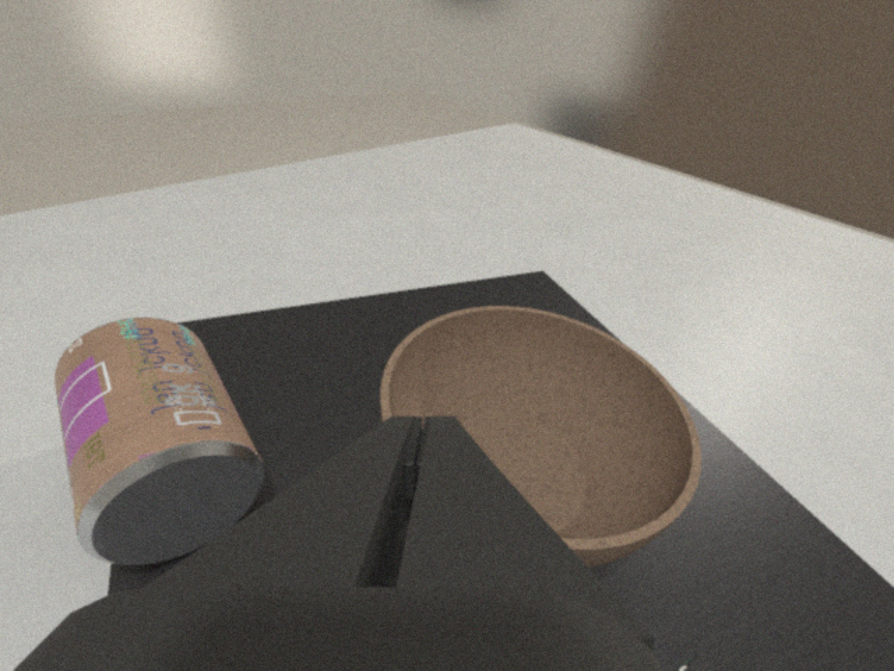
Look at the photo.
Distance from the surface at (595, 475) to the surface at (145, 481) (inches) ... 9.2 in
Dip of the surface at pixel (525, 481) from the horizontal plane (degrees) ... 0 deg
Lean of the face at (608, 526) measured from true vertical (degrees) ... 42 deg
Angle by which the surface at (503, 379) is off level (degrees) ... 48 deg
